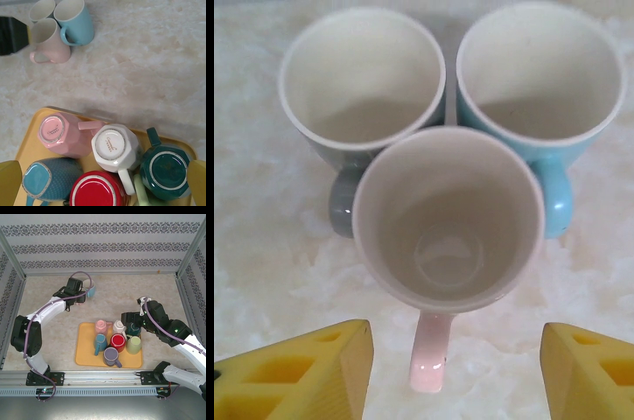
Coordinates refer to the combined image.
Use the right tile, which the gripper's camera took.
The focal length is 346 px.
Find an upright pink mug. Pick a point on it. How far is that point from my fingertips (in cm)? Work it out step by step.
Where the fingertips would meet: at (457, 338), depth ~ 9.4 cm
Upright pink mug: at (447, 219), depth ~ 24.2 cm
Forward = object depth - fingertip depth = 24.2 - 9.4 = 14.8 cm
Right of the fingertips ~ -0.6 cm
Down from the fingertips ~ -2.9 cm
Distance = sqrt(forward**2 + right**2 + down**2) = sqrt(14.8**2 + (-0.6)**2 + (-2.9)**2) = 15.1 cm
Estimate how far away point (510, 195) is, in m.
0.16
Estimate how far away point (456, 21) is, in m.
0.30
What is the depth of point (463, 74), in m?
0.17
